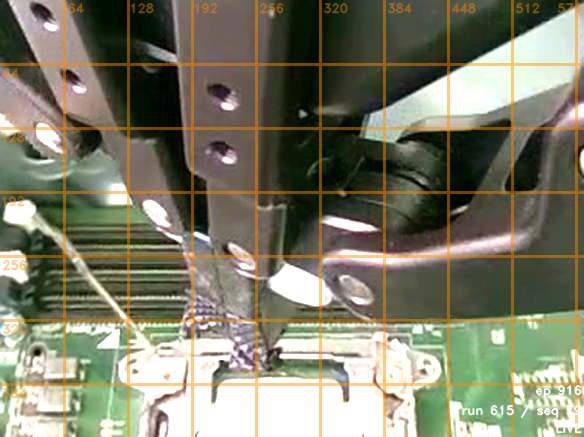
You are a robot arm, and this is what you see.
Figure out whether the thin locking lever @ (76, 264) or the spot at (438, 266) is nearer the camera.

spot at (438, 266)

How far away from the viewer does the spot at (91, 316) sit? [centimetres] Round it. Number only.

25

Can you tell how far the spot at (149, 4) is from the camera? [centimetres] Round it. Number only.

9

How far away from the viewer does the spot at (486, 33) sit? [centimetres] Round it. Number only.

7

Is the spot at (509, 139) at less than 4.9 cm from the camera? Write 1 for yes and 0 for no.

0

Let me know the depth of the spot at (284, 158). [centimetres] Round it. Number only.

9

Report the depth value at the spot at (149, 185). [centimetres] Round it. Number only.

12

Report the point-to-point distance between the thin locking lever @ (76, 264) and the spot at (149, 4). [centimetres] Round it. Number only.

19

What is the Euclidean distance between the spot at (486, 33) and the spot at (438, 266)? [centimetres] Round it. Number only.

4

